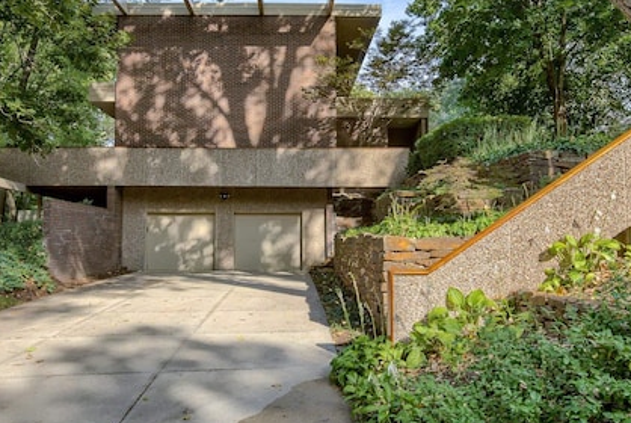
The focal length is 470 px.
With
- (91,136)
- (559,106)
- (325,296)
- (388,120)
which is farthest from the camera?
(91,136)

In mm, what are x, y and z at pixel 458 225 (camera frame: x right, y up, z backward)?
(1685, -161, -5612)

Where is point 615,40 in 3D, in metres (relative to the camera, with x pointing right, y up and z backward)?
(7.93, 4.56, -12.41)

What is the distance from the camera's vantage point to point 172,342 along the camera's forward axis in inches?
202

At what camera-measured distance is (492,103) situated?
1623 centimetres

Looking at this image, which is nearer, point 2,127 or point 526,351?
point 526,351

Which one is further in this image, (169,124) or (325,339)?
(169,124)

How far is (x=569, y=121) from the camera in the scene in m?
16.4

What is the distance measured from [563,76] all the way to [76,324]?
47.5 feet

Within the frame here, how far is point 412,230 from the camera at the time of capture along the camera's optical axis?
222 inches

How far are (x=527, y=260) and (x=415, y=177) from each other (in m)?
5.82

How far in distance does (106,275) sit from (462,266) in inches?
412

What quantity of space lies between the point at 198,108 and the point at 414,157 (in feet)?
21.7

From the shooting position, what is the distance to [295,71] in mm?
14005

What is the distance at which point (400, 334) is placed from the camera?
4152 millimetres

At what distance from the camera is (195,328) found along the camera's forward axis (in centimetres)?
576

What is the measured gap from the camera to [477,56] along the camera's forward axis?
1349 centimetres

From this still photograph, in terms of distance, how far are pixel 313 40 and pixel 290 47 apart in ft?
2.41

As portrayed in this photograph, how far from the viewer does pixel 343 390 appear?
3.68 m

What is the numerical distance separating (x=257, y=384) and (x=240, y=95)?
11407 mm

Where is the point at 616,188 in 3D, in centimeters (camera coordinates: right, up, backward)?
(286, 23, -454)

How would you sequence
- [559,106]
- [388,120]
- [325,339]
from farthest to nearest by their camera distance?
[388,120]
[559,106]
[325,339]

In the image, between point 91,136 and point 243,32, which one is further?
point 91,136
